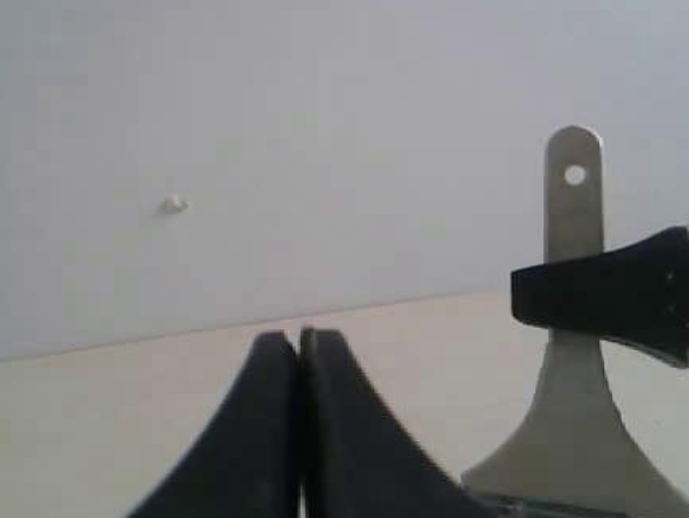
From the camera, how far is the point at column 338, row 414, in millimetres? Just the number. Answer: 92
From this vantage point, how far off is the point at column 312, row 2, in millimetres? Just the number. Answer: 660
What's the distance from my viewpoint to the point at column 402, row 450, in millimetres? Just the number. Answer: 86
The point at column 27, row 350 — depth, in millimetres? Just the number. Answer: 695
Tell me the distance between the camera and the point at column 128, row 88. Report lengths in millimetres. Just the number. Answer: 637
